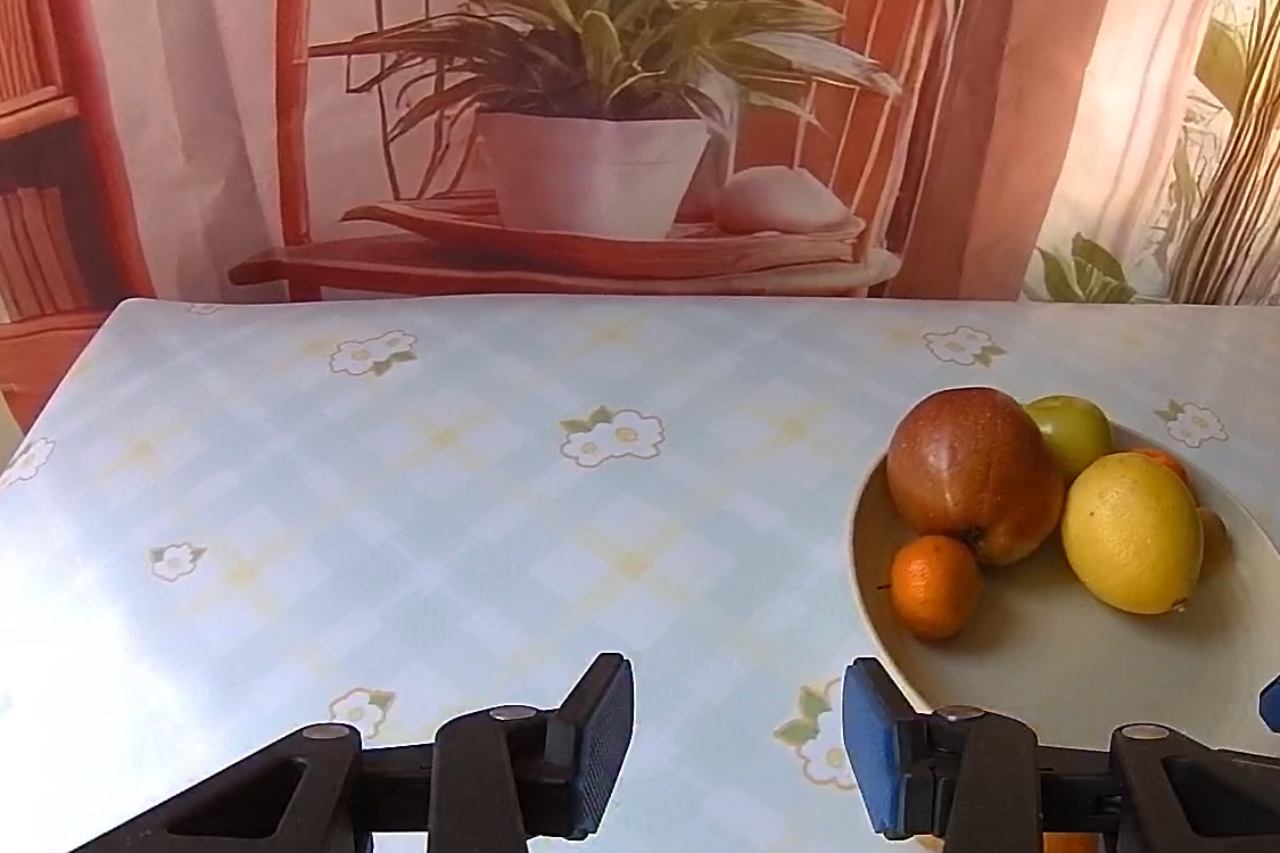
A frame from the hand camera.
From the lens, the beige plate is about 29 centimeters away.
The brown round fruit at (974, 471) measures 7 centimeters across.
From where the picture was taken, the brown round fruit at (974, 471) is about 29 centimeters away.
